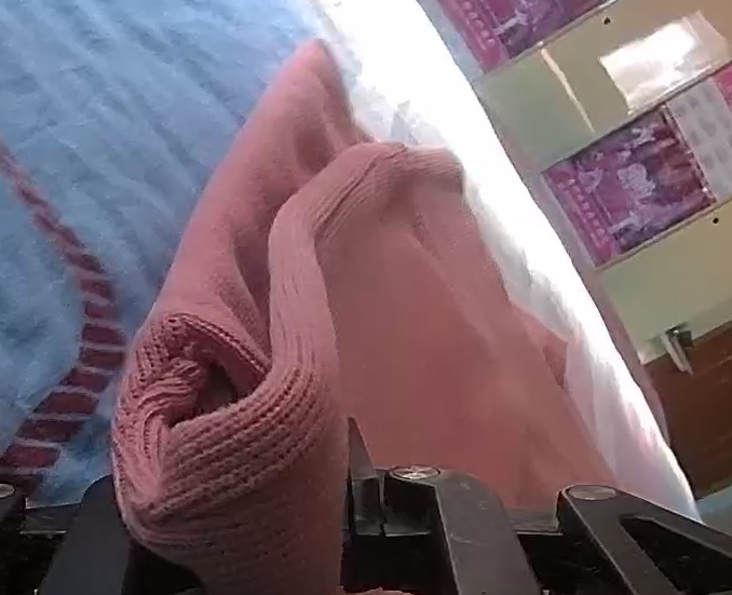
The distance from the camera to the point at (708,214) is 2.63 m.
The point at (666,208) and the point at (708,214) sit about 0.16 m from each other.
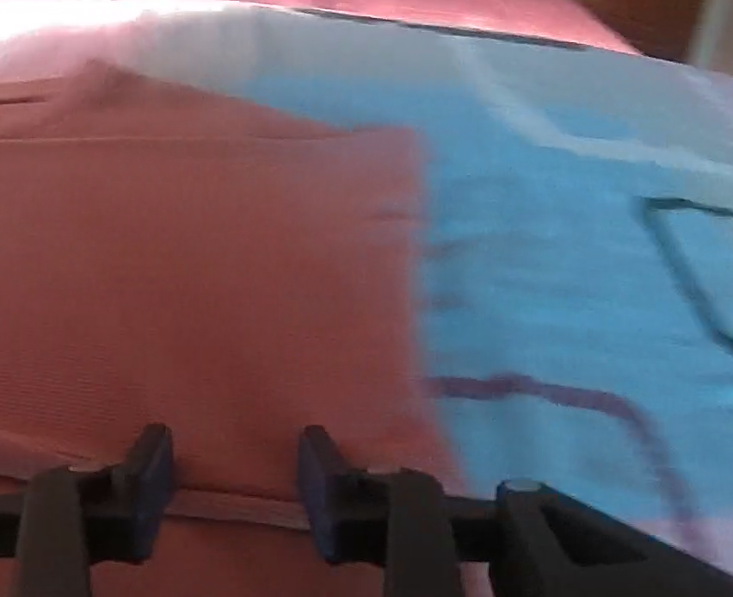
The distance from the camera to the point at (604,426) is 0.20 m.
The point at (50,566) and the point at (242,102) sit about 0.30 m from each other.
